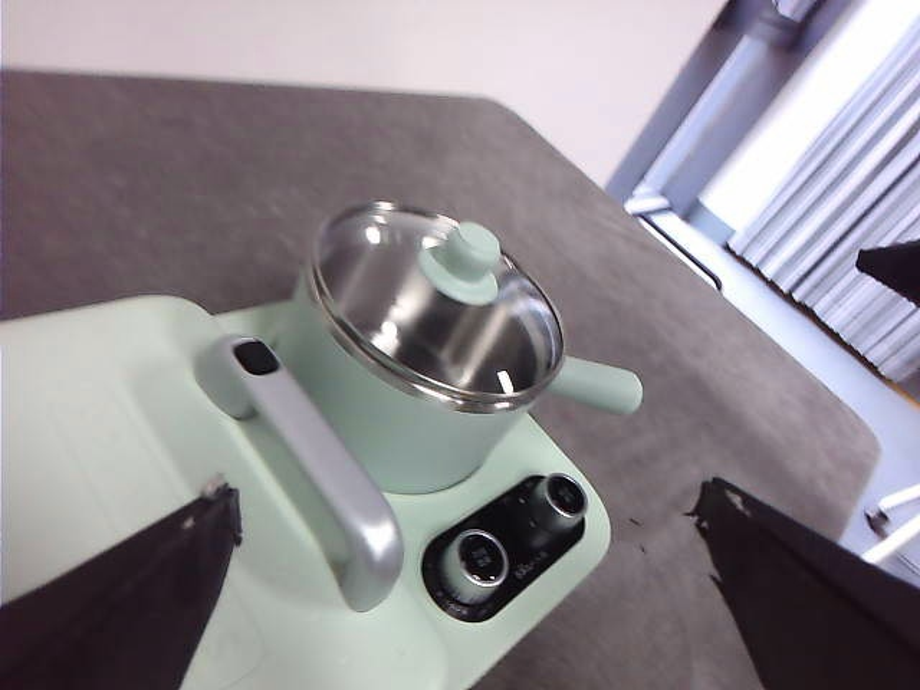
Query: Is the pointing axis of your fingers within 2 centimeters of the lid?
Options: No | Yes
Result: No
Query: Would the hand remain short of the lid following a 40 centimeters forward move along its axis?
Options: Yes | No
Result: No
